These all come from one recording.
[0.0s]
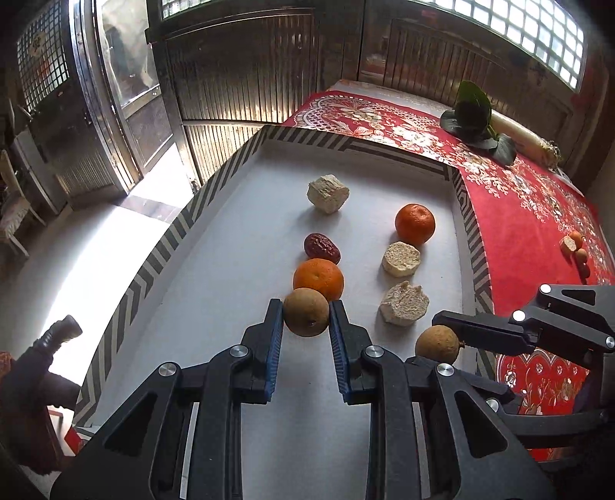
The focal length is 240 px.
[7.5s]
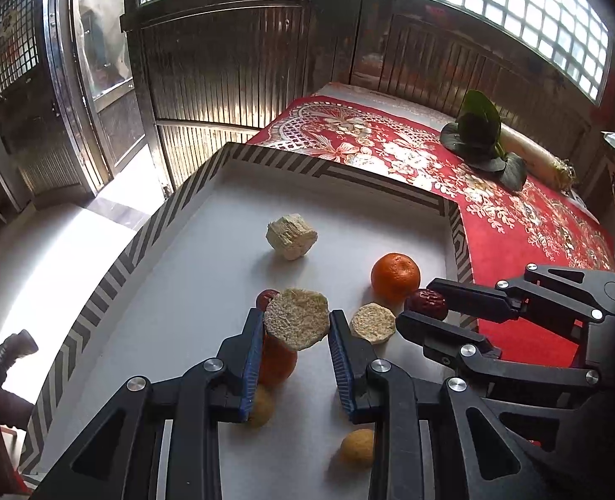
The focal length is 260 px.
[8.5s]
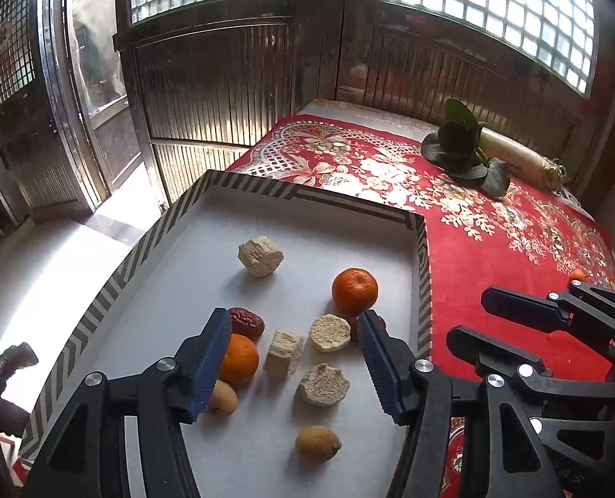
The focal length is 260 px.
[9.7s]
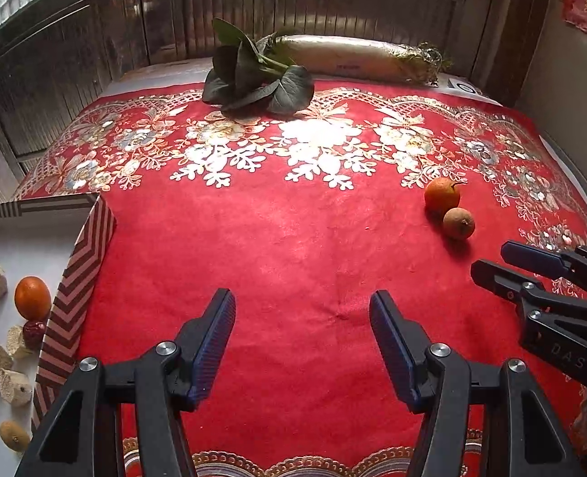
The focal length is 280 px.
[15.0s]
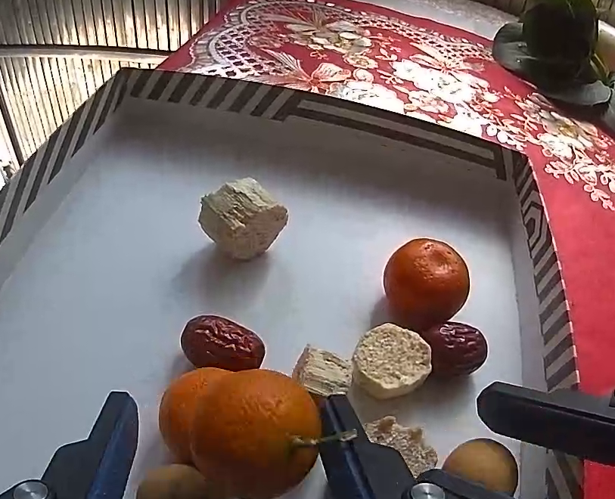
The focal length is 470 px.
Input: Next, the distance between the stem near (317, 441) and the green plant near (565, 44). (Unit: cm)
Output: About 41.9 cm
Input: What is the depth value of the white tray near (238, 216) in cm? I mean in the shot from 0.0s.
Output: About 19.9 cm
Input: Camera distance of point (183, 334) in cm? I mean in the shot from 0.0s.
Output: About 13.6 cm
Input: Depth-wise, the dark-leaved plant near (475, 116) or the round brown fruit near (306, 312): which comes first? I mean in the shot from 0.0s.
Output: The round brown fruit
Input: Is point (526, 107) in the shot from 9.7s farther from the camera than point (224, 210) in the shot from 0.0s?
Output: Yes
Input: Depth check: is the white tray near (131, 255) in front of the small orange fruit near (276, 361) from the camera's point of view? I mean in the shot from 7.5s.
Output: No
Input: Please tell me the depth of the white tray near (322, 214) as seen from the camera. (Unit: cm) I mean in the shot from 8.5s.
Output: About 25.2 cm
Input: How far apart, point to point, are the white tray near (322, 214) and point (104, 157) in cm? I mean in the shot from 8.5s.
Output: About 193.6 cm
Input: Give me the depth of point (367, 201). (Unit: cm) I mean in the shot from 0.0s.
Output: About 21.3 cm
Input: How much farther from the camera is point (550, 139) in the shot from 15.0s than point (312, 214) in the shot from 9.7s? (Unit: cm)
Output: 9.5 cm
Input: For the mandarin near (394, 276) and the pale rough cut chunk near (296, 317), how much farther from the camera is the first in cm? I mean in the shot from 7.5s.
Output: About 4.3 cm
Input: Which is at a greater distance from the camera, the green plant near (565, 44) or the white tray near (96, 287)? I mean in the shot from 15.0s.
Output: The green plant
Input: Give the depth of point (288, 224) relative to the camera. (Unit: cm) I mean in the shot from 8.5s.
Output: About 24.9 cm
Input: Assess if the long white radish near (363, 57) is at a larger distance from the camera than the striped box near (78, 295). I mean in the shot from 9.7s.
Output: Yes
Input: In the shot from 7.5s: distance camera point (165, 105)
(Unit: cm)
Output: About 75.7 cm
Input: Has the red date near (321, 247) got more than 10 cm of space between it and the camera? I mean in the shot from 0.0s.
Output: Yes
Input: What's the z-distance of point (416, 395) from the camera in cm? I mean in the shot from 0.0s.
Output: About 6.4 cm
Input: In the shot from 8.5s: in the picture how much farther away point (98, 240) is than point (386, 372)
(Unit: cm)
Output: About 112.8 cm
